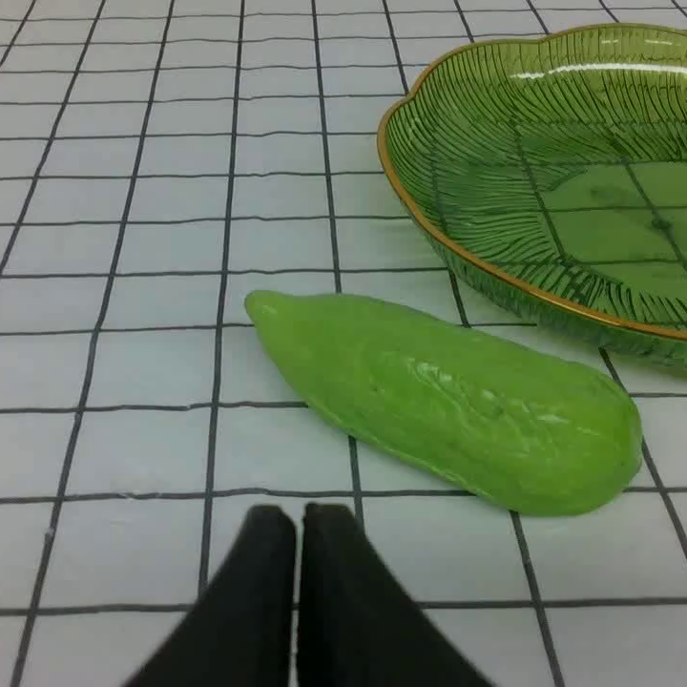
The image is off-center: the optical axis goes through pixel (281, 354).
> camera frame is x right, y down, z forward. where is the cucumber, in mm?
(49, 15, 249)
